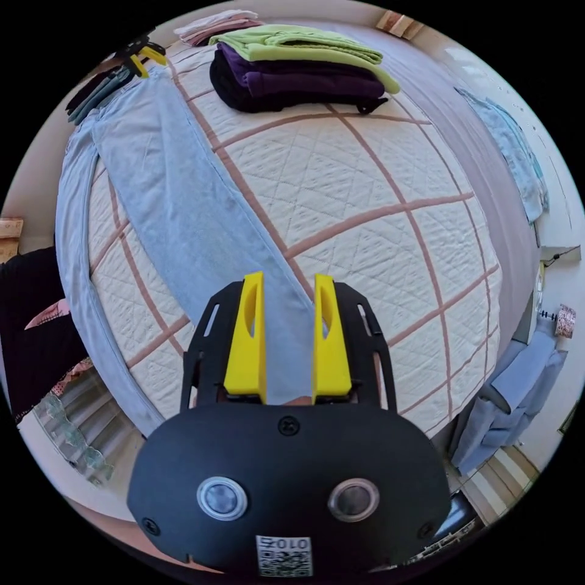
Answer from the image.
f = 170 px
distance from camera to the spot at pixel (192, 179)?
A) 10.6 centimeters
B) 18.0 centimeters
B)
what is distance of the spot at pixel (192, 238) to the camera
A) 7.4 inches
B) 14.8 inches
A)
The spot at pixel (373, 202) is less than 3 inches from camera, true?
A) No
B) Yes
A)
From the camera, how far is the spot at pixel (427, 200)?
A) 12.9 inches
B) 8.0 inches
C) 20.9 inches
B)
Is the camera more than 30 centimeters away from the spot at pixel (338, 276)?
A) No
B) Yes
A)
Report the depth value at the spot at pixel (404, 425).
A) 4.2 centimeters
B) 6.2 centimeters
A)
